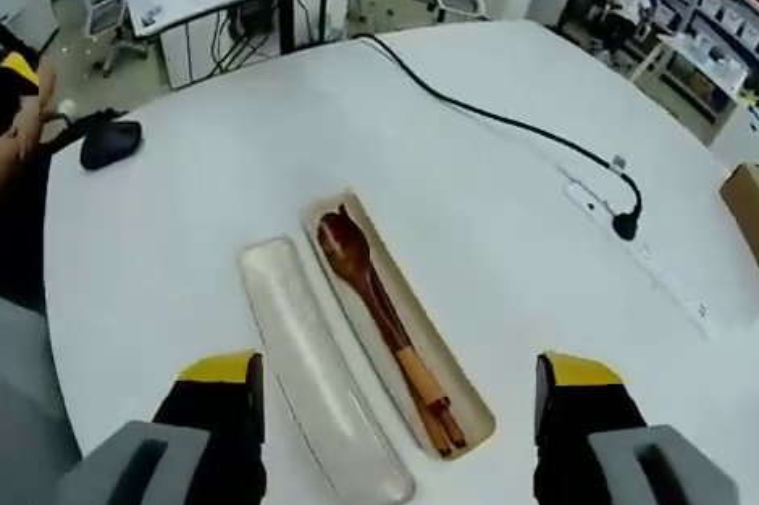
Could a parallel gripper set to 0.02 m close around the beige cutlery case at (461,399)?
No
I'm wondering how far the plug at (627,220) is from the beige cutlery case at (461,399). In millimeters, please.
Around 294 mm.
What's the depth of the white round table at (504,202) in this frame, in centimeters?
Depth: 35.3 cm.
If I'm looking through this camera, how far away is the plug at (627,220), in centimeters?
Maybe 33.9 cm.
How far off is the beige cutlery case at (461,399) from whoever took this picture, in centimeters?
It's 20.5 cm away.
